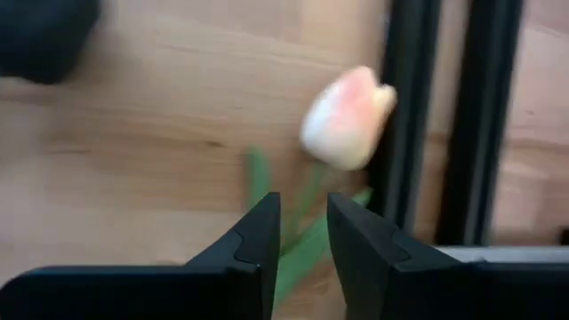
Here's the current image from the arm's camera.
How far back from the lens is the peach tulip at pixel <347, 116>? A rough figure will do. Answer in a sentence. Along the camera's viewing axis, the peach tulip at pixel <347, 116> is 5 inches out.
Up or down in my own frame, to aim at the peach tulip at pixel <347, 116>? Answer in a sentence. In image space, the end effector points at the peach tulip at pixel <347, 116> after moving up.
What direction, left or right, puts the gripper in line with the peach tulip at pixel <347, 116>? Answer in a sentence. To line up with the peach tulip at pixel <347, 116>, the gripper must shift right.
